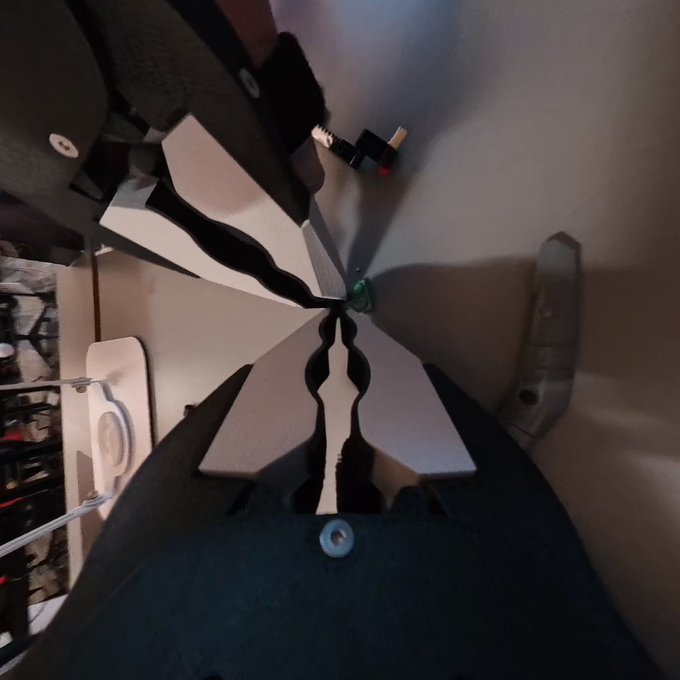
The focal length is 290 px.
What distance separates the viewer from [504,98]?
11.5cm

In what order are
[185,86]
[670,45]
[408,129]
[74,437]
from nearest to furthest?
[185,86] → [670,45] → [408,129] → [74,437]

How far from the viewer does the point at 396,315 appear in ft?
0.471

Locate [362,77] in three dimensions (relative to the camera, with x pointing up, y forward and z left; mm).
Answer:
(137, 149, -12)

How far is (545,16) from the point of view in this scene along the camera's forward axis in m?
0.107

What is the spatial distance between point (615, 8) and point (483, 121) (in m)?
0.045

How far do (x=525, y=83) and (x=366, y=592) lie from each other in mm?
168

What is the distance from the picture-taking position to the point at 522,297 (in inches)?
4.49

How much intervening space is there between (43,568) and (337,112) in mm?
5154

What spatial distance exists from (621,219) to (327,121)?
147 mm

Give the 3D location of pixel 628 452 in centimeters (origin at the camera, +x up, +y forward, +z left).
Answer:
(-3.9, 9.8, -10.0)

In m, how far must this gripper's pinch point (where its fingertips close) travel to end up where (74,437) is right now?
0.517

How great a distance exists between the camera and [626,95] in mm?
96

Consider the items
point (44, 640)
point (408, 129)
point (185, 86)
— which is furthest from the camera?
point (408, 129)

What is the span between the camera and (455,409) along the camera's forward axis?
0.079m

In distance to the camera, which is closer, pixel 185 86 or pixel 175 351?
pixel 185 86

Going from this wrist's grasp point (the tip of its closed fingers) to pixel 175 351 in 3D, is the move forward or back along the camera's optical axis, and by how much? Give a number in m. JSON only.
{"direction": "forward", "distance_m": 0.110}

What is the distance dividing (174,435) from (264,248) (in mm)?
70

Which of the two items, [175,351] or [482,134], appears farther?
[175,351]

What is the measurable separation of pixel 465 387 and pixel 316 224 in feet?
0.306

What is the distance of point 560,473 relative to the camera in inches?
4.30

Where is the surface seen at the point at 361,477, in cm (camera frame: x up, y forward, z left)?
(-7.5, 15.6, -1.2)

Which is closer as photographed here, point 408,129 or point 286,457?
point 286,457

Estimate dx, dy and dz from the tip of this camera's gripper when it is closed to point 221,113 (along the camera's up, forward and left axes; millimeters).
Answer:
(37, -85, 28)

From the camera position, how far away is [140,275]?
294 mm

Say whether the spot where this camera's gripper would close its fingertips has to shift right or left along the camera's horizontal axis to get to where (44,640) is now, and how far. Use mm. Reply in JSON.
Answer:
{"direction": "left", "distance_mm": 43}

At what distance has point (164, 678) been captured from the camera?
0.118ft
